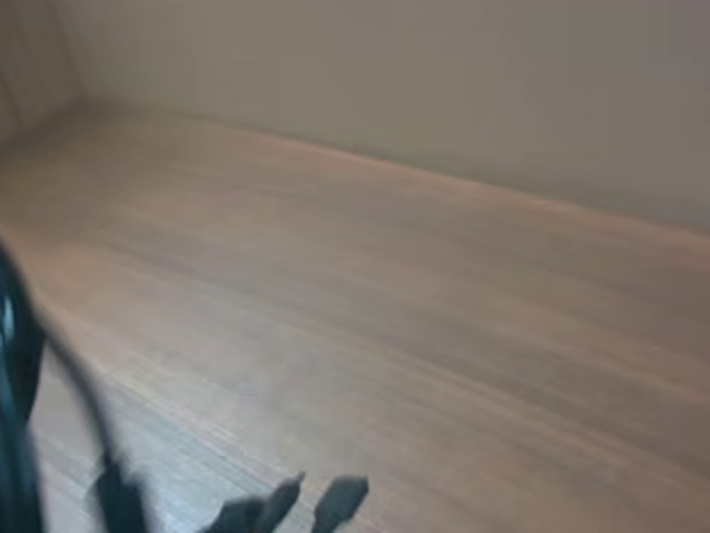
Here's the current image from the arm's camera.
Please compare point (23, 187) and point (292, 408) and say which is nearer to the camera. Point (292, 408)
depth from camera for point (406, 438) 52.1 cm
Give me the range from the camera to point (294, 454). 51.9 cm
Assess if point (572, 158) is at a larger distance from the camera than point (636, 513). Yes
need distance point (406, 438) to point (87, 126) 71.0 cm
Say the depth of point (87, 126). 100.6 cm
